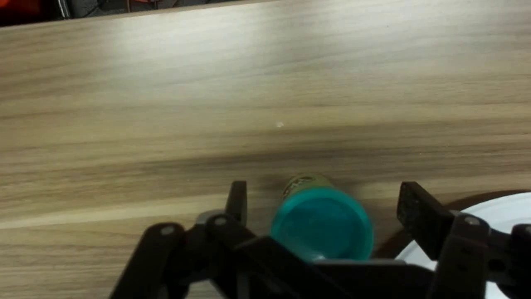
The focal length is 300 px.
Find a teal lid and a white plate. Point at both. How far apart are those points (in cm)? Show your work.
Teal lid: at (321, 226), depth ≈ 15.2 cm
White plate: at (504, 211), depth ≈ 18.1 cm
Difference across the image ≈ 11.4 cm
Depth difference = 18.1 − 15.2 = 2.9 cm
Total distance = √(difference across the image² + depth difference²) = √(11.4² + 2.9²) = 11.8 cm
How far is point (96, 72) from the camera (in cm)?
19.1
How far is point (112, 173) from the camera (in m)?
0.204
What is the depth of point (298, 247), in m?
0.154
